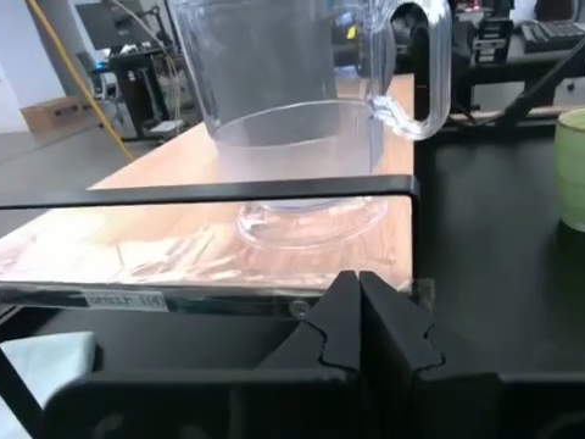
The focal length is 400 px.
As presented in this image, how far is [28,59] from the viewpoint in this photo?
17.998ft

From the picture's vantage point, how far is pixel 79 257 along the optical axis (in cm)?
17.2

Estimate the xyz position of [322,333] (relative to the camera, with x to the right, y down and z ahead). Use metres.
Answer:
(0.005, 0.020, 0.069)

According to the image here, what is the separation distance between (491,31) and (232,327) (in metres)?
0.459

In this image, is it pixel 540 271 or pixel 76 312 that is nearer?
pixel 540 271

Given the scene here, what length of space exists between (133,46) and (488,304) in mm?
4458

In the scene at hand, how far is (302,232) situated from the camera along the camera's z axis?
6.14 inches

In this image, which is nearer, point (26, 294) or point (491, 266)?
point (26, 294)

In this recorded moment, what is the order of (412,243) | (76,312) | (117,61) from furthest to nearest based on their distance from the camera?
1. (117,61)
2. (76,312)
3. (412,243)

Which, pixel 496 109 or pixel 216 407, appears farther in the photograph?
pixel 496 109

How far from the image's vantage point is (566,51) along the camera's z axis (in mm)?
878

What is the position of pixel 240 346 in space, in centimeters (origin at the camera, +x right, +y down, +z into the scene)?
(-4.1, 10.2, 31.8)

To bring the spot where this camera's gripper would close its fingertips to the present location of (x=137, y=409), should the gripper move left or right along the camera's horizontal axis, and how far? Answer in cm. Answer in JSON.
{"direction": "left", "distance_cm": 3.3}

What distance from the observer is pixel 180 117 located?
447.7 cm

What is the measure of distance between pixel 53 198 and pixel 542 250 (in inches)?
14.91

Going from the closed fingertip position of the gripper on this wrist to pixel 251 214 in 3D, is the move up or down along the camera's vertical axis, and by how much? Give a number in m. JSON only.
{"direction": "up", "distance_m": 0.022}

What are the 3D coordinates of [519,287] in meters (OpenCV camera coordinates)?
(0.189, 0.056, 0.312)

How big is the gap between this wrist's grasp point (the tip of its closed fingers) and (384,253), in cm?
3.0

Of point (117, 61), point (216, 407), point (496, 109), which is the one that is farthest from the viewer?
point (117, 61)

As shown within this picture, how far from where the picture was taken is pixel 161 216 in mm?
194

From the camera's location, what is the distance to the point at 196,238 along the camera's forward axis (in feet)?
0.553

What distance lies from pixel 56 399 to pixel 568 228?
447 millimetres

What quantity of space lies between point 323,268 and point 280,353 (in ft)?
0.231

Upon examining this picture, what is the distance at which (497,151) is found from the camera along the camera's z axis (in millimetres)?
574

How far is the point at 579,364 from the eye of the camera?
0.782ft

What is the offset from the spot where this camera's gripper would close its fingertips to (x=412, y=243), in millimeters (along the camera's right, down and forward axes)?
(24, -12, 29)

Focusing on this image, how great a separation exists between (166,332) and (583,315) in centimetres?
33.4
